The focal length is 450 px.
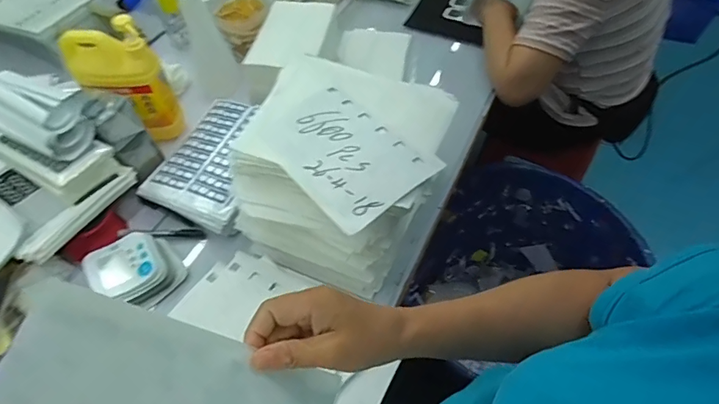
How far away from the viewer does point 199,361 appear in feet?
1.02

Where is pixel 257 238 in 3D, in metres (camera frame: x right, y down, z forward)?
(-0.155, 0.056, 0.687)

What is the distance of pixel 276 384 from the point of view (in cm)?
34.3

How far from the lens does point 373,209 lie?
1.868 ft

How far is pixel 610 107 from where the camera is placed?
1047 millimetres

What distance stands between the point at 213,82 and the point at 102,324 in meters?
0.75

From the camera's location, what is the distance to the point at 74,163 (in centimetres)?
66.7

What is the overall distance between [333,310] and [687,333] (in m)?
0.23

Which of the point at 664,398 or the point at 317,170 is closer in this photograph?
the point at 664,398

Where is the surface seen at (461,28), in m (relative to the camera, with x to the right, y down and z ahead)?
(0.248, -0.421, 1.098)

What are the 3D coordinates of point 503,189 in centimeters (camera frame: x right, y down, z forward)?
(36.4, -3.2, 114.6)

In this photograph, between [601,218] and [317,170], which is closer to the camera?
[317,170]

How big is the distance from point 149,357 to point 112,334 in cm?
2.8

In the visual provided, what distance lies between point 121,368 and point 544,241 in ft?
3.58

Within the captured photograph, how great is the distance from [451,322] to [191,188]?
541 millimetres

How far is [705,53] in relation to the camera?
4.740 ft

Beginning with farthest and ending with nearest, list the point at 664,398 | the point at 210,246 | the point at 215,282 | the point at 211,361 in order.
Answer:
the point at 210,246 → the point at 215,282 → the point at 211,361 → the point at 664,398

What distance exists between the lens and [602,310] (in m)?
0.35

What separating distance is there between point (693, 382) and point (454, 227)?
99.1 centimetres

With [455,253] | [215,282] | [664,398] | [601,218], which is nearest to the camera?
[664,398]

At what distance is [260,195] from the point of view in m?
0.64

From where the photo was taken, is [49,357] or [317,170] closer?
[49,357]

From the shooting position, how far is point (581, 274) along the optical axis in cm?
40.3
